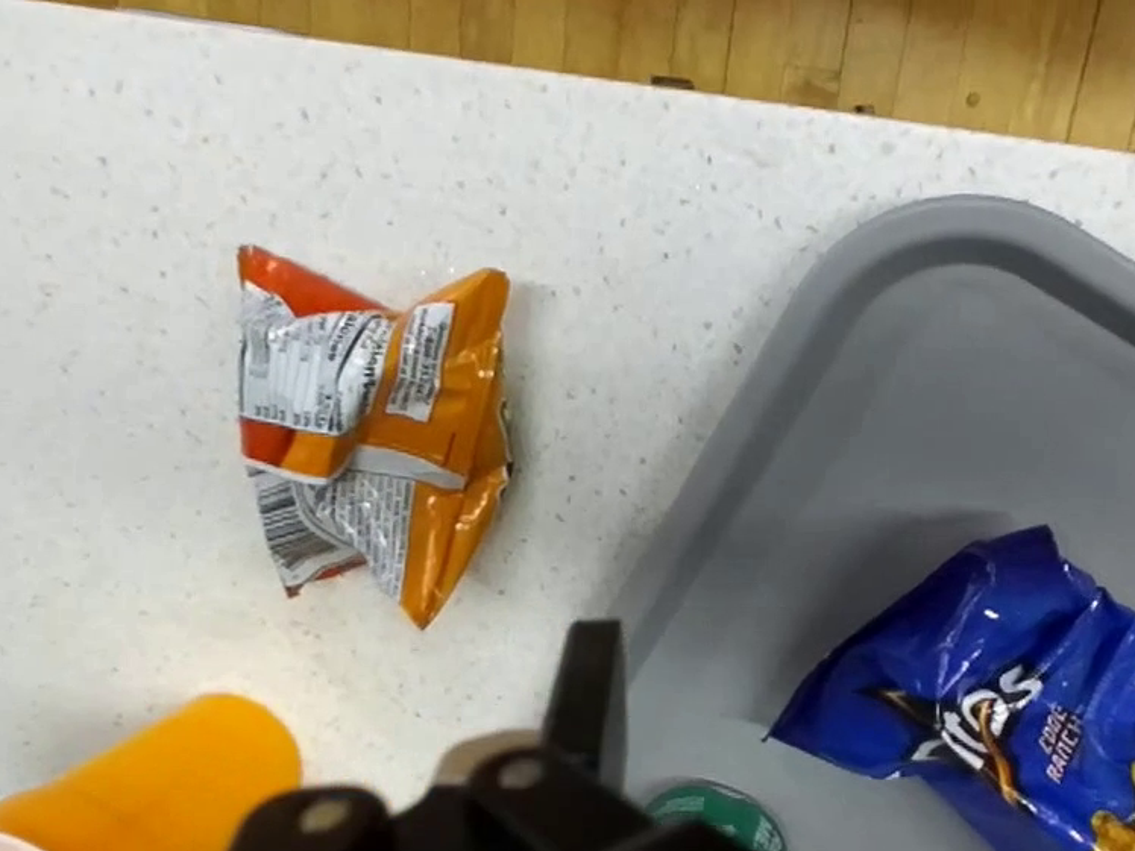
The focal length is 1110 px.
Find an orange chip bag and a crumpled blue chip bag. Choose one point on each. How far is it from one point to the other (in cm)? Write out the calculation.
Orange chip bag: at (378, 433), depth ~ 34.2 cm
Crumpled blue chip bag: at (1008, 713), depth ~ 33.4 cm
Offset across the image ~ 21.0 cm
Depth offset = 34.2 - 33.4 = 0.8 cm
Distance = sqrt(offset across the image**2 + depth offset**2) = sqrt(21.0**2 + 0.8**2) = 21.0 cm
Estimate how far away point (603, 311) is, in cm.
36.0
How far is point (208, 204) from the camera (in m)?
0.37
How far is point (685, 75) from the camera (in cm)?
119.1
